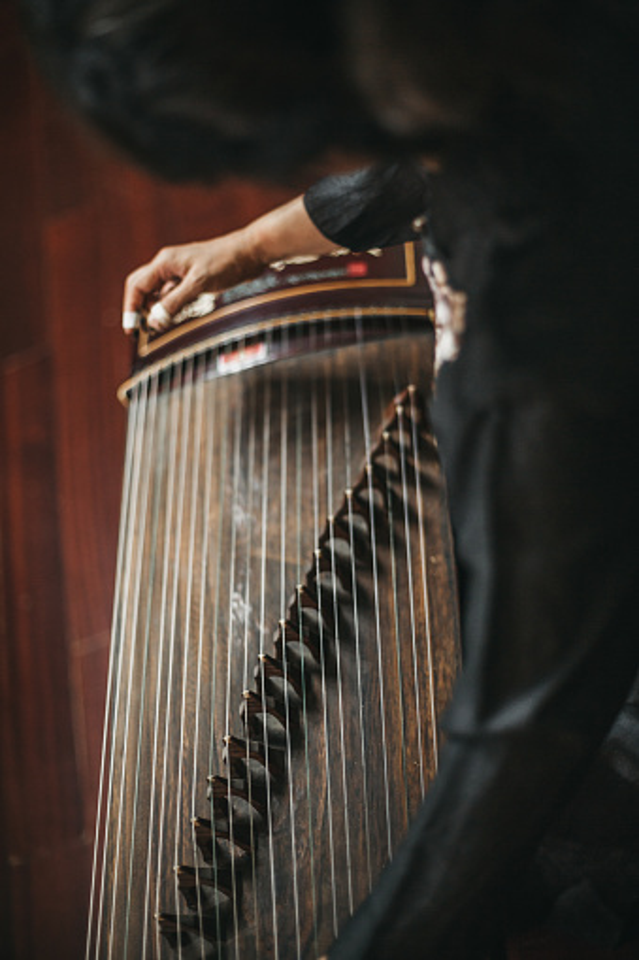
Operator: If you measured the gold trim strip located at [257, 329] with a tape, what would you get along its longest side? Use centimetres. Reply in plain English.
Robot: 31 centimeters, roughly.
